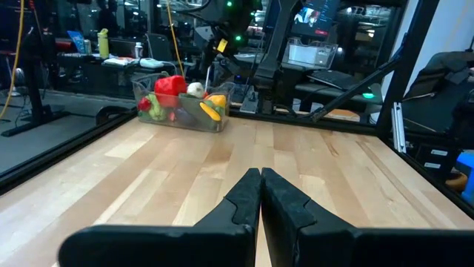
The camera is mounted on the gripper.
The true width of the red toy pepper at column 170, row 85 is 7 cm.
